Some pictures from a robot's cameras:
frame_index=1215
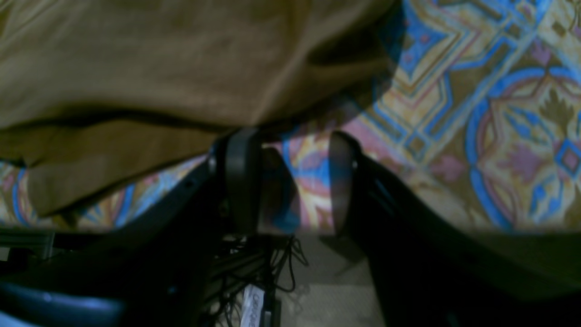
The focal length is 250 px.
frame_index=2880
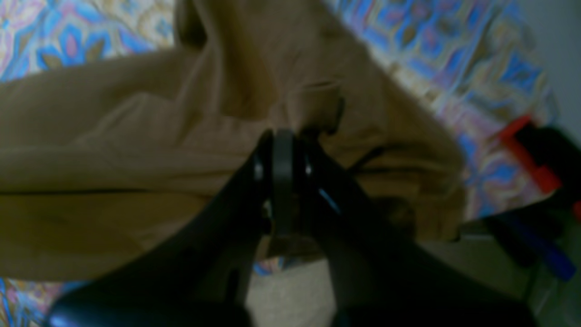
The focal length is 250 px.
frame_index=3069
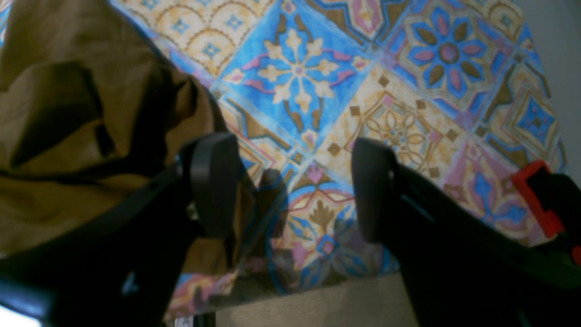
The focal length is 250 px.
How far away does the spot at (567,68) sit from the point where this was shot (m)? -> Around 0.212 metres.
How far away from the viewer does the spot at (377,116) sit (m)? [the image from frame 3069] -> Around 0.191 metres.
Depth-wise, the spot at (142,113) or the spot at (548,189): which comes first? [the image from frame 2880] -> The spot at (142,113).
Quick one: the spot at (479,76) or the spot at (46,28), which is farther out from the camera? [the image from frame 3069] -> The spot at (479,76).
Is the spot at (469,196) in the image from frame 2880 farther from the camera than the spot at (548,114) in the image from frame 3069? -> No.
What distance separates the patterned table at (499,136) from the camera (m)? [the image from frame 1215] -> Around 0.112 metres.
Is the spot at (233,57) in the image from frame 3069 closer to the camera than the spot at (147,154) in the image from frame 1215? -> No.
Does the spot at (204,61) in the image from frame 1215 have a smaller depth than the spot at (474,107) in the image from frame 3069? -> Yes.
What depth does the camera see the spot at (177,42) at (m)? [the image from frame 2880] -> Around 0.159 metres.
